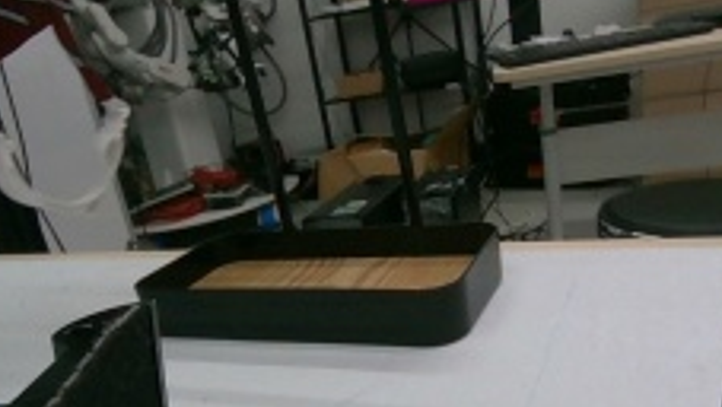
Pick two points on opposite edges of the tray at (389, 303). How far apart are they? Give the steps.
Real size ≈ 19.7 cm
Edge pixels: (141, 297), (497, 282)
Size in pixels = sqrt((497 - 141)^2 + (297 - 282)^2) = 356 px
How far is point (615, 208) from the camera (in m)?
1.170
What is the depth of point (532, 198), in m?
2.796
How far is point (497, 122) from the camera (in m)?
2.841
